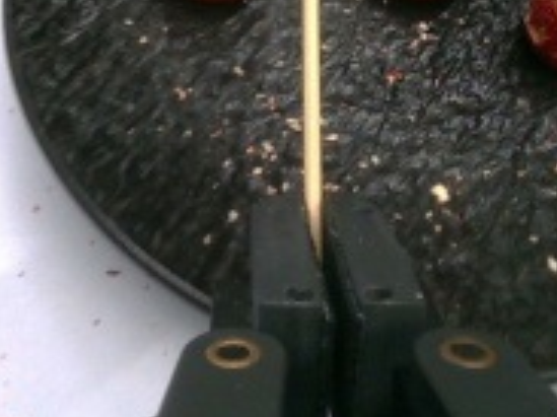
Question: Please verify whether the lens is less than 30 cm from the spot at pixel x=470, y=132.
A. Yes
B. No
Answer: A

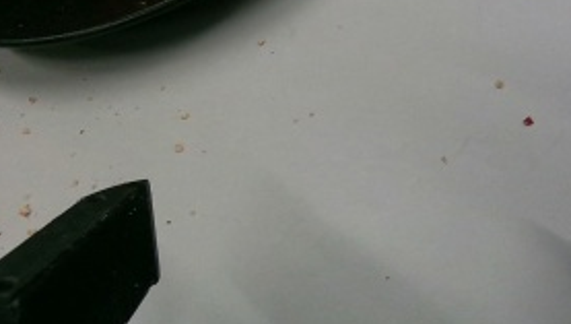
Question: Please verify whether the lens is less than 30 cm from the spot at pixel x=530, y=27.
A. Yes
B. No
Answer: A

